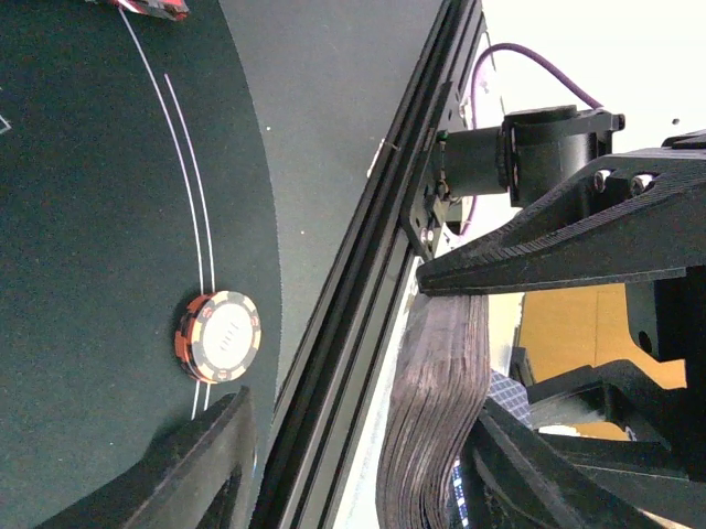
From the viewpoint of this photo, point (237, 438) is 9.1 cm away.
The camera sees point (314, 243) at a depth of 26.4 cm.
The distance between the lens and point (313, 305) is 26.5 cm.
Between point (455, 193) and point (43, 40), the one that lies farther from the camera is point (455, 193).
The camera sees point (484, 472) at a depth of 8.5 cm.
